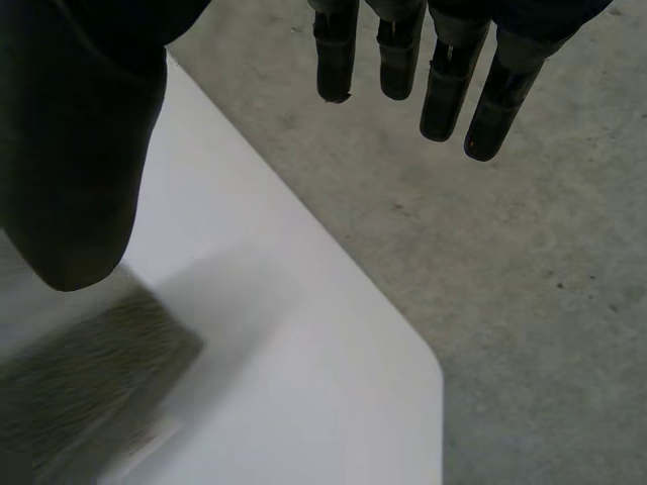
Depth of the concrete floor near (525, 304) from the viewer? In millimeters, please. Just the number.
576
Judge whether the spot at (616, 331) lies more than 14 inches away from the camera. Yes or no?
yes
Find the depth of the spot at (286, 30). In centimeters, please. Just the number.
55.6
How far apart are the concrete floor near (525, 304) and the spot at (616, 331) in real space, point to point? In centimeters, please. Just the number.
12.3
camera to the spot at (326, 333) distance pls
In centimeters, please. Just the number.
44.2
